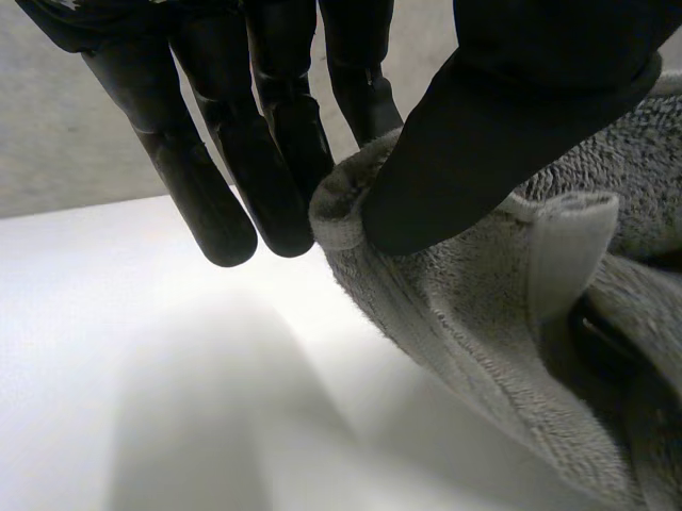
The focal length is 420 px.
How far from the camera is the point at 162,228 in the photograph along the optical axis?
0.48 meters

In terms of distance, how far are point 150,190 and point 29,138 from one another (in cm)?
14.7

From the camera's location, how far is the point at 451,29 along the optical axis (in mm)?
671

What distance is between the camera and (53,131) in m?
0.51

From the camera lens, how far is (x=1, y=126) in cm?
49.1

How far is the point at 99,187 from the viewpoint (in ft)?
1.83

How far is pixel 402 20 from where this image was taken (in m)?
0.63

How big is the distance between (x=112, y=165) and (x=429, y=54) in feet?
1.66

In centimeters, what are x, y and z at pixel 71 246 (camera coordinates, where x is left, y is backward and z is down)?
(28.7, -44.1, -1.3)

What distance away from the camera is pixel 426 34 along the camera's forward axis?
65.6cm

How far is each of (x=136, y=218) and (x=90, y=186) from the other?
0.11 meters

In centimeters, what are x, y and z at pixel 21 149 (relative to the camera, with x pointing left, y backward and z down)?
(39.2, -50.7, -13.4)

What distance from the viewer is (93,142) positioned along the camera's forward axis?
1.751ft

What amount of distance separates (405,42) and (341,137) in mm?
177

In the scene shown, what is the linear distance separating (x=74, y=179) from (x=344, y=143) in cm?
38.7

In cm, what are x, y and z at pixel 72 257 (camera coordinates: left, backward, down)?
(27.0, -41.7, -0.2)

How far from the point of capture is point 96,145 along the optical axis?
536 mm

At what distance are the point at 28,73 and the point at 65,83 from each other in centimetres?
3.6
